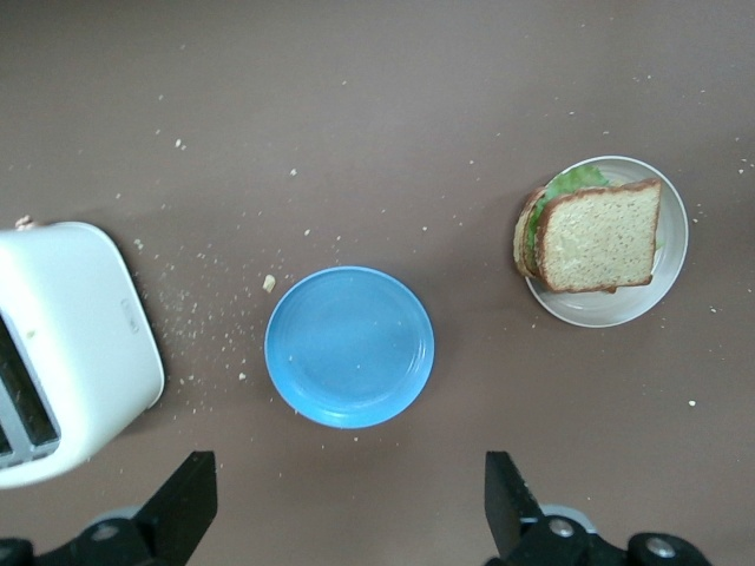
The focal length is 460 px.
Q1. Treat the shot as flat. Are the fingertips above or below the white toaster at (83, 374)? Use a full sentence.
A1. The fingertips appear below the white toaster at (83, 374) in the shot.

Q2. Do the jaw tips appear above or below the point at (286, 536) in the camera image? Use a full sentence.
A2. The jaw tips appear above the point at (286, 536) in the camera image.

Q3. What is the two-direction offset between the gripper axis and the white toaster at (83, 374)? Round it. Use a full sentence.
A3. The alignment correction needed for the white toaster at (83, 374) in the gripper's frame is 26 centimetres to the left and 4 centimetres down.

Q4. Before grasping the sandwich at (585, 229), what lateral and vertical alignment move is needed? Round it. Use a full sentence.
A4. To aim the arm at the sandwich at (585, 229), jog it 22 centimetres to the right and 10 centimetres up.

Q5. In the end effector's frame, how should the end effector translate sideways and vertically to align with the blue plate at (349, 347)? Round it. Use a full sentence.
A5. To line the gripper up with the blue plate at (349, 347) in its own frame, it should move 3 centimetres to the left and 4 centimetres down.

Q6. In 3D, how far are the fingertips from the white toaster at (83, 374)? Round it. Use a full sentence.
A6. The distance from the fingertips to the white toaster at (83, 374) is 35 centimetres.

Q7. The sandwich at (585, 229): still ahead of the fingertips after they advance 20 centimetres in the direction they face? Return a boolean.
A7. True

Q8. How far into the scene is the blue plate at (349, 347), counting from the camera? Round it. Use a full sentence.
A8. The blue plate at (349, 347) appears at a camera distance of 55 centimetres.

